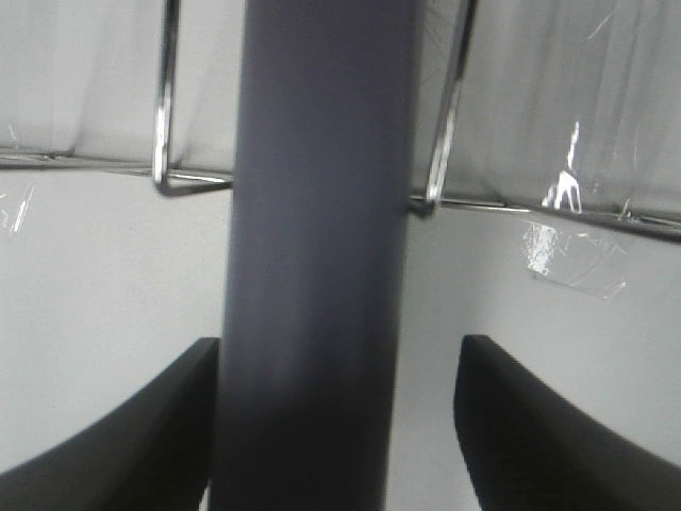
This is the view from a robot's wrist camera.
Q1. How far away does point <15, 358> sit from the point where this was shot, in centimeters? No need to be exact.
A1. 21

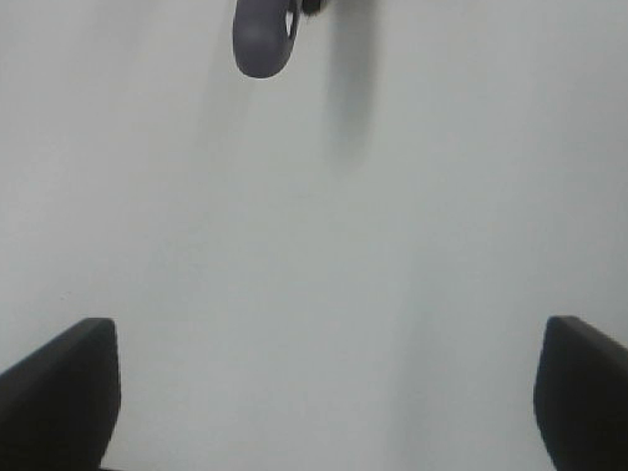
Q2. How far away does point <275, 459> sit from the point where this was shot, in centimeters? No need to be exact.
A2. 36

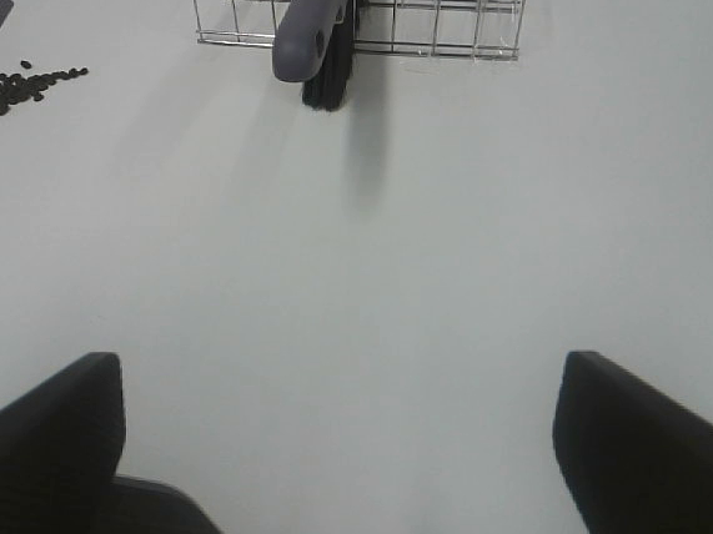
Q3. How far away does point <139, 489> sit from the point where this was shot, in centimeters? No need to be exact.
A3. 34

